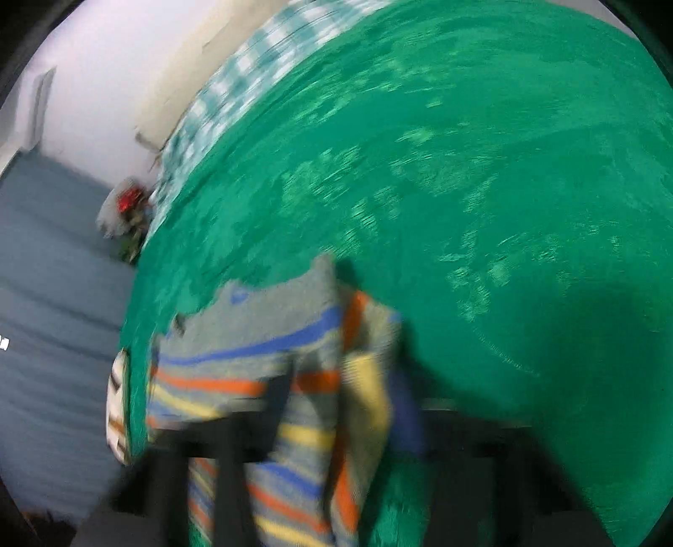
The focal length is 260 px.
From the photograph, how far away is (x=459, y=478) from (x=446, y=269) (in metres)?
0.07

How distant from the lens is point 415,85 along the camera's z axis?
0.449 feet

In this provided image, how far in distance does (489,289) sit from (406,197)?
0.195 ft

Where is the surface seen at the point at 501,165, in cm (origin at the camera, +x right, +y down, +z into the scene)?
(7.0, -5.2, 8.6)

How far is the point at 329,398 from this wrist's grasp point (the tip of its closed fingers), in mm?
27

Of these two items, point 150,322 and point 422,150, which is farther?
point 150,322

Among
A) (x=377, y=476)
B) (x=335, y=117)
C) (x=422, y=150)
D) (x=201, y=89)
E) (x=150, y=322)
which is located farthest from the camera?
(x=201, y=89)

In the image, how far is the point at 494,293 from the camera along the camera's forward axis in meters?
0.08

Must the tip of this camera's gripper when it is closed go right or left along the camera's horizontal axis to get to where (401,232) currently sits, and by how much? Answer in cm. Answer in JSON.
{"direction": "right", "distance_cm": 2.7}

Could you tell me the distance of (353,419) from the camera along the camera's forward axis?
0.318 ft

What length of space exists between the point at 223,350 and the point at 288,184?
142 millimetres

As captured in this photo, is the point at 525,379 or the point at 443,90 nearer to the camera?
the point at 525,379

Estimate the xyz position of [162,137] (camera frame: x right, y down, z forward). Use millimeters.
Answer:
(-1147, -975, 1180)

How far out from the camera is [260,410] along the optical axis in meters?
0.08

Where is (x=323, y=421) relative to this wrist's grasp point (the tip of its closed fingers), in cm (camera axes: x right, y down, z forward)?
(-0.8, 2.2, -2.6)

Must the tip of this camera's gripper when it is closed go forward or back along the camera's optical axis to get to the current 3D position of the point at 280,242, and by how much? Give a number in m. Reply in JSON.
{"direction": "forward", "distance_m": 0.043}

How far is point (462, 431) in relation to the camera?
0.06 metres

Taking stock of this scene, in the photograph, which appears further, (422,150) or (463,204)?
(422,150)

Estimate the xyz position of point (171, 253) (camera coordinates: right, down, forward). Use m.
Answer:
(-0.347, -0.071, 0.454)

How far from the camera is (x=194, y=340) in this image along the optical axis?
0.761 feet

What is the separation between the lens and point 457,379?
0.257ft

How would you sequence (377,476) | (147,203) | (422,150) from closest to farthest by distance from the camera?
(377,476) < (422,150) < (147,203)

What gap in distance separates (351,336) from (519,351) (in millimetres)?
69

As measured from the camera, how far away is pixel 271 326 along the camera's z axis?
148 millimetres

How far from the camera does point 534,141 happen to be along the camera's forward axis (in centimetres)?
7.6

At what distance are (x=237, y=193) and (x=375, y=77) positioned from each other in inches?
7.85
